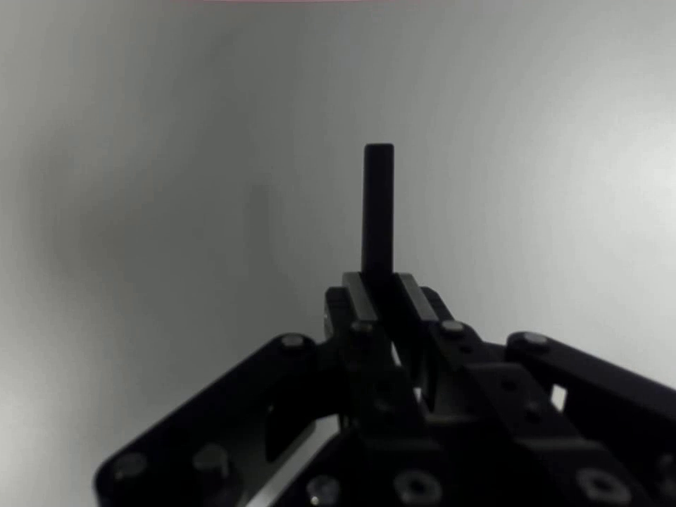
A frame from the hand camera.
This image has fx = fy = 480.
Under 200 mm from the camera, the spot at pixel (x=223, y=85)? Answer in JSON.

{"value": false}

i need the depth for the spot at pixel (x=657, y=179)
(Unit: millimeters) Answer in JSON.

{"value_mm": 239}

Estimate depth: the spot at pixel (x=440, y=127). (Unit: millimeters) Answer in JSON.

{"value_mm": 248}

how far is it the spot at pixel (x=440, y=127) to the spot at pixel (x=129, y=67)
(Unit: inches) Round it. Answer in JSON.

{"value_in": 7}

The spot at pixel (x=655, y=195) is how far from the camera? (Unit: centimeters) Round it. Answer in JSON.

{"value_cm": 24}

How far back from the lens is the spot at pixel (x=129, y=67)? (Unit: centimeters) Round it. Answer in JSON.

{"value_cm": 27}

